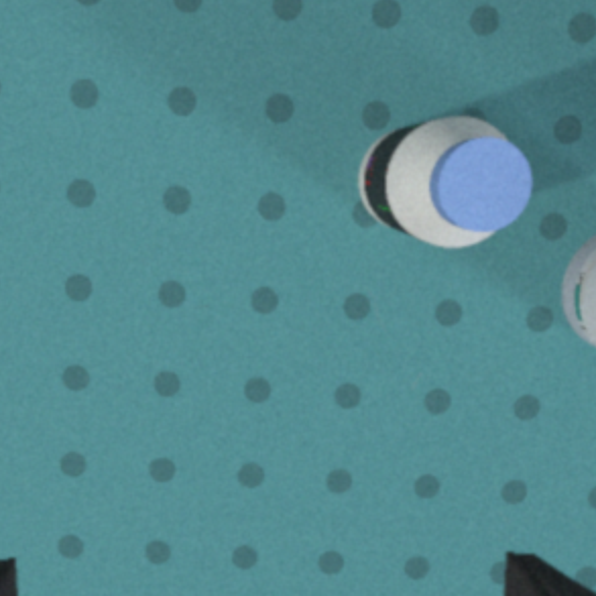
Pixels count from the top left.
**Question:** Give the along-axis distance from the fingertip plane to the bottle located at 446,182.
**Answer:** Roughly 5.8 inches.

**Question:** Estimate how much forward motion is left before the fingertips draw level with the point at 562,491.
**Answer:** It's 10.5 inches.

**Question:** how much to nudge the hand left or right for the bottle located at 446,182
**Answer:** My estimate is 2.6 inches to the right.

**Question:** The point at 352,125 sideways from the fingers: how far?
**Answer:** Just about 2.1 inches to the right.

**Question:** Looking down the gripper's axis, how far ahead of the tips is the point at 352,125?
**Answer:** About 10.4 inches, forward only.

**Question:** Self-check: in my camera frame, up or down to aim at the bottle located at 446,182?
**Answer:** Direction: up.

